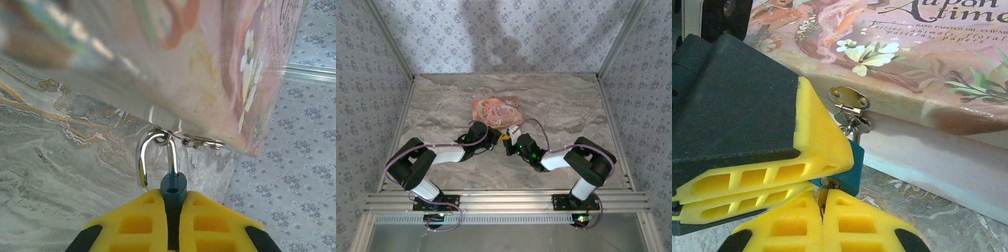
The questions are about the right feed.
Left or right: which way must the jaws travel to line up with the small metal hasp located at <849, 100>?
Right, no doubt.
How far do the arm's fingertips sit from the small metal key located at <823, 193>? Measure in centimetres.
My estimate: 0.7 centimetres.
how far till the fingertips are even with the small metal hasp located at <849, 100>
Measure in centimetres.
Something like 4.3 centimetres.
